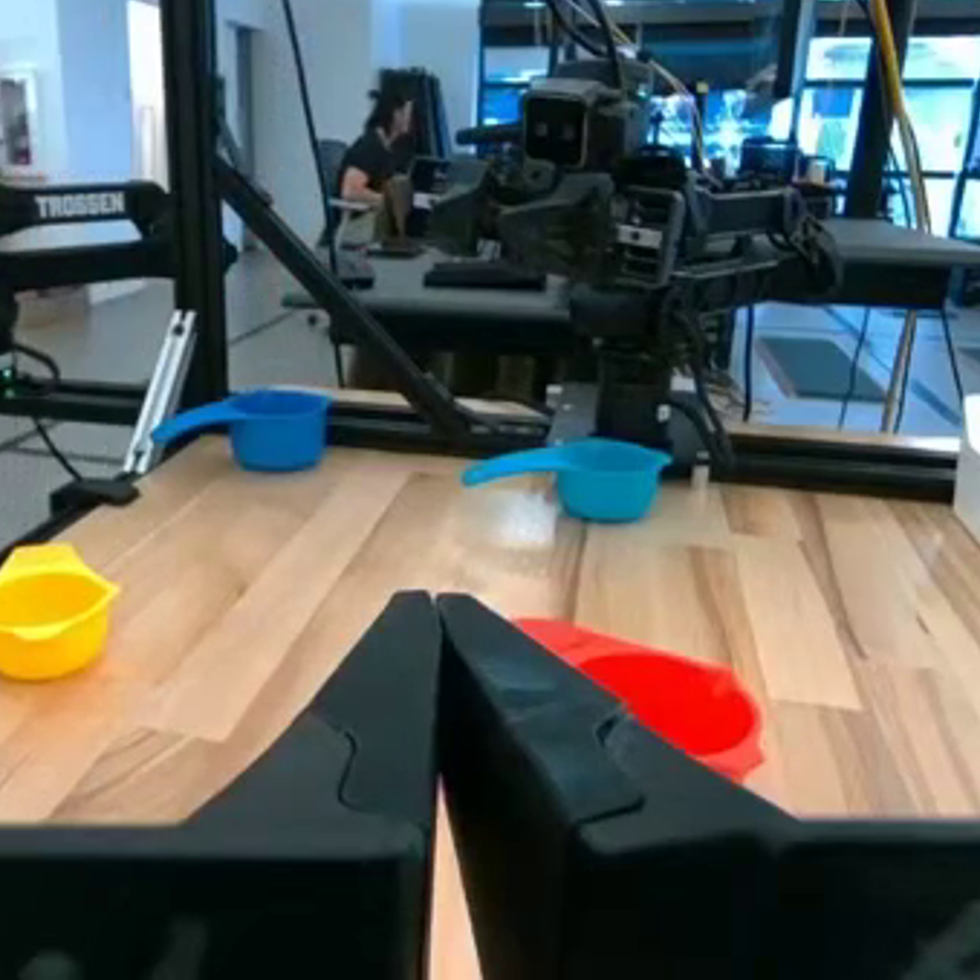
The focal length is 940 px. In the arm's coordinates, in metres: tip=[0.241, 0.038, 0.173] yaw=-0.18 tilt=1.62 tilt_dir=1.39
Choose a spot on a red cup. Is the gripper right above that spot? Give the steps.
Red cup: pixel (680, 692)
Where the gripper would land: below the image
Offset right in the image: about 0.130 m
Offset up in the image: about 0.237 m
Image right, in the arm's axes = (cos(yaw), sin(yaw)) = (cos(-0.18), sin(-0.18)) = (0.984, -0.179)
Image up, in the arm's axes = (-sin(yaw), cos(yaw)) = (0.179, 0.984)
Move = offset right * image right + offset up * image up = 0.130 * (0.984, -0.179) + 0.237 * (0.179, 0.984) = (0.170, 0.210) m
Goal = tip + move = (0.241, 0.038) + (0.170, 0.210) = (0.411, 0.248) m
Distance to move = sqrt(0.170^2 + 0.210^2) = 0.270 m
Lined up (within 0.02 m)? 0.270 >= 0.02, so no
